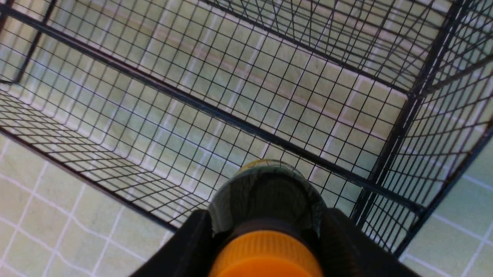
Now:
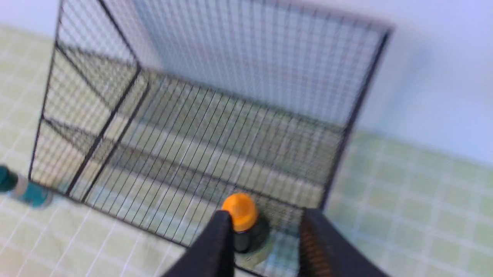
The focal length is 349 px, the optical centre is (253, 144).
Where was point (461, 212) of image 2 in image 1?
out of view
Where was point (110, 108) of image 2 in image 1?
out of view
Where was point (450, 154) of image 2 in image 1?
out of view
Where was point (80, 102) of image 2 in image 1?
out of view
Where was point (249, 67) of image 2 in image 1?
out of view
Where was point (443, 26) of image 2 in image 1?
out of view
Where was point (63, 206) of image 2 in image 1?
out of view
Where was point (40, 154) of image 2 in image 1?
out of view
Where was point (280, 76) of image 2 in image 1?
out of view
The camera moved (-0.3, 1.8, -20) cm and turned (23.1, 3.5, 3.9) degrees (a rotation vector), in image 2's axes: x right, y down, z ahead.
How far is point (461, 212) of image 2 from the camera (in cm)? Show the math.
In image 1: out of view, so can't triangulate
Depth by eye ≈ 47.1 cm
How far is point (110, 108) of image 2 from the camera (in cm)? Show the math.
In image 1: out of view, so can't triangulate
Depth by eye ≈ 57.7 cm
